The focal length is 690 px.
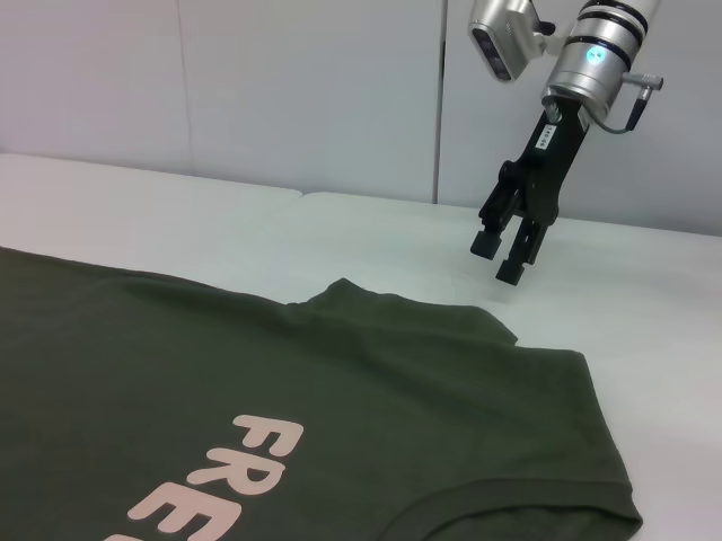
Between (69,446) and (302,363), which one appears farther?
(302,363)

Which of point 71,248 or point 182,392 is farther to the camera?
point 71,248

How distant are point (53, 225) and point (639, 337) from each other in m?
0.609

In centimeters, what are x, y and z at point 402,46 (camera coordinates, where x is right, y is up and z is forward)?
(5.9, 27.3, 82.4)

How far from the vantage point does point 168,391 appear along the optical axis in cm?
45.1

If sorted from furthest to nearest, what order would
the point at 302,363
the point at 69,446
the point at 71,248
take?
the point at 71,248 > the point at 302,363 > the point at 69,446

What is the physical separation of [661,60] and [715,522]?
545 mm

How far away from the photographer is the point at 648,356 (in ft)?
1.639

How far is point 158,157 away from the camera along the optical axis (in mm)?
1002

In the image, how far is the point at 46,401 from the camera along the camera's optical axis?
441 millimetres

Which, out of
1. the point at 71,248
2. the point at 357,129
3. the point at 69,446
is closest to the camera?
the point at 69,446

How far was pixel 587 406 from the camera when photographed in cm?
43.0

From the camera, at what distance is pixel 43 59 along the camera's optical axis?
1.005m

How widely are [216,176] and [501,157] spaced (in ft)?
1.324

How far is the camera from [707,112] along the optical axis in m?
0.733

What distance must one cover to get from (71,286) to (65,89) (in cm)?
52.0

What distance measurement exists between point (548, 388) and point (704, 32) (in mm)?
475

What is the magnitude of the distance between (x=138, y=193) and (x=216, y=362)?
0.480 metres

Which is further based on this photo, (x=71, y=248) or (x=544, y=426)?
(x=71, y=248)

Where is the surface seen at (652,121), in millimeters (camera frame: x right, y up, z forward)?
(327, 168, 756)

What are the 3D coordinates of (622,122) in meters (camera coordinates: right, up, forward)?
(0.297, 0.169, 0.764)

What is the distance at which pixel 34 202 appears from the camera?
85.3cm

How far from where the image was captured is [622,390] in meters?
0.456
